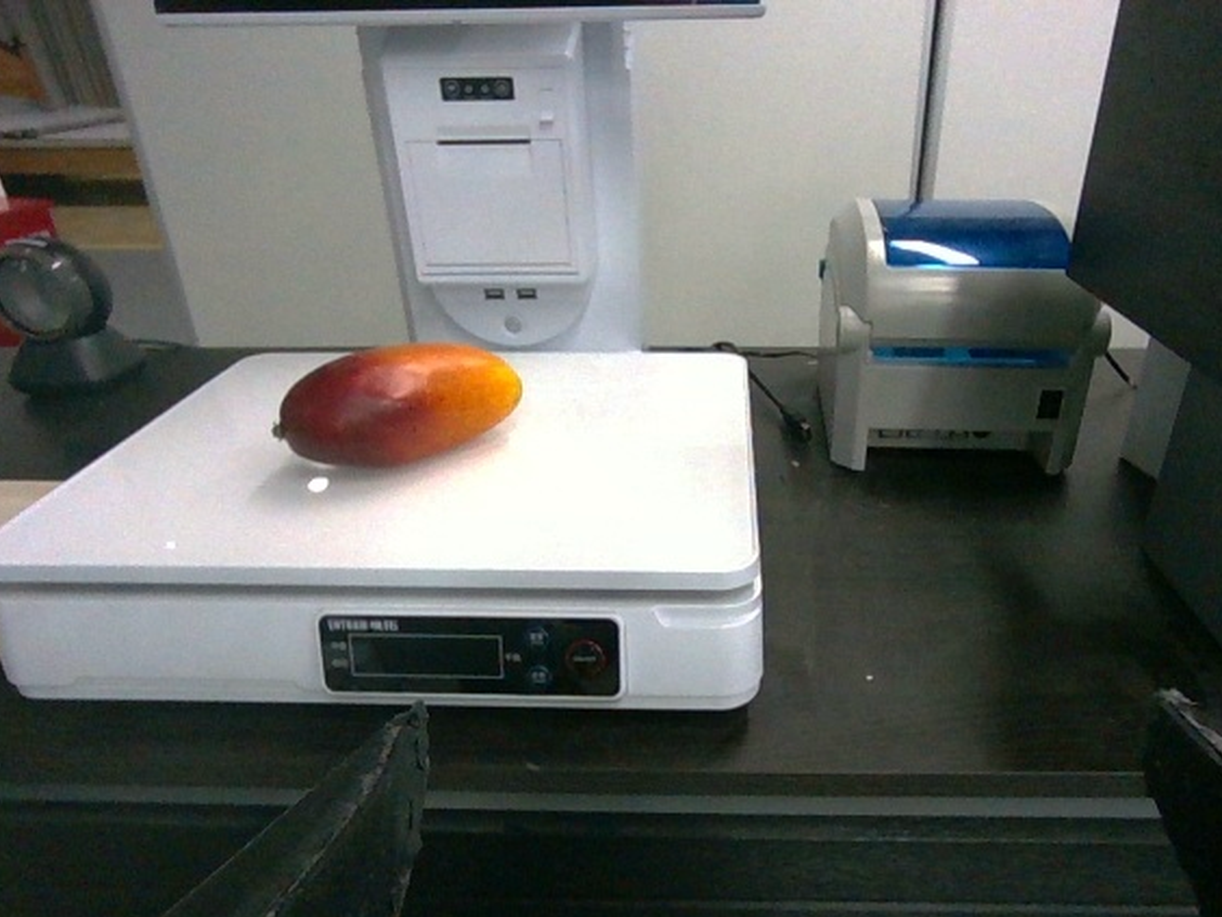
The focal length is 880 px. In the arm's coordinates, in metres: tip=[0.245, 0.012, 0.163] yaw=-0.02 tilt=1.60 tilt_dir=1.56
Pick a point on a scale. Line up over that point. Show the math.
Scale: at (118, 612)
Where the gripper would land: below the image
Error right in the image ≈ -0.266 m
Error up in the image ≈ 0.238 m
Image right, in the arm's axes = (cos(yaw), sin(yaw)) = (cos(-0.02), sin(-0.02)) = (1.000, -0.020)
Image up, in the arm's axes = (-sin(yaw), cos(yaw)) = (0.020, 1.000)
Move = error right × image right + error up × image up = -0.266 × (1.000, -0.020) + 0.238 × (0.020, 1.000) = (-0.261, 0.243) m
Goal = tip + move = (0.245, 0.012) + (-0.261, 0.243) = (-0.016, 0.255) m
Length of the move = √((-0.261)² + 0.243²) = 0.357 m
Lined up already (within 0.02 m)? 0.357 ≥ 0.02, so no
